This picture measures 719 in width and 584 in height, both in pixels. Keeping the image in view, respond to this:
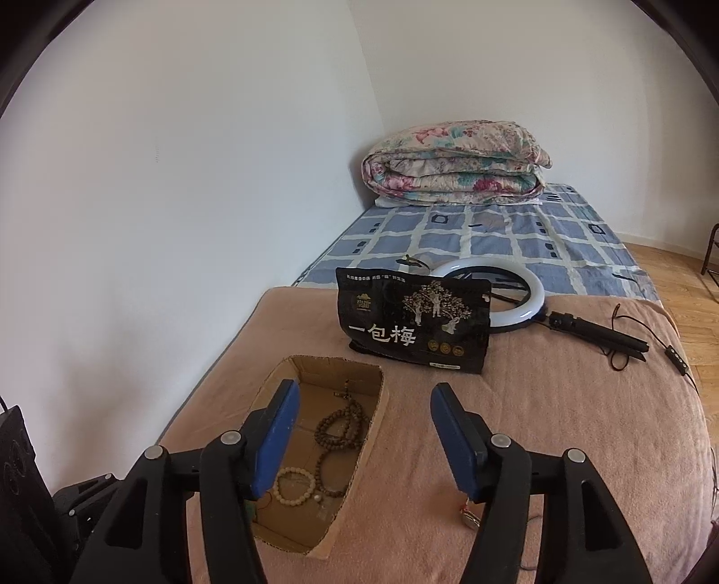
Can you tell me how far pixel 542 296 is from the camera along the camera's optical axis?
0.44 meters

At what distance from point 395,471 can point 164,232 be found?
1.815ft

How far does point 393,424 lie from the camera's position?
14.05 inches

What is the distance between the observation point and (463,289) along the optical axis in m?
0.34

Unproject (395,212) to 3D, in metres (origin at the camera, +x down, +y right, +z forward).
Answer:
(-0.394, 0.135, 1.043)

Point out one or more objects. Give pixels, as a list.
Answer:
- pale bead bracelet (295, 488)

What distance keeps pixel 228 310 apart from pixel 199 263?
0.13 m

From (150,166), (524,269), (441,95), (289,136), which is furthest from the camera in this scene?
(441,95)

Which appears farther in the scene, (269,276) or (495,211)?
(495,211)

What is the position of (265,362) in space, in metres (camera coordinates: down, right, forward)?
(0.098, -0.185, 0.509)

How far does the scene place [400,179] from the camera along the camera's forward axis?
3.258 ft

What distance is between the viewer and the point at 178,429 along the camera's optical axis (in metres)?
0.41

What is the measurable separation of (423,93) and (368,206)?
73.0 centimetres

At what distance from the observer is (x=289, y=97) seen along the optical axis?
0.64 m

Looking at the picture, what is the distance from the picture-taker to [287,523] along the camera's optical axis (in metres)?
0.26

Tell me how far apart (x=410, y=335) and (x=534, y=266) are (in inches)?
16.20

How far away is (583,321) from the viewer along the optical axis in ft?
1.19

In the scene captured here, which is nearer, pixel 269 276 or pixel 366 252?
pixel 269 276
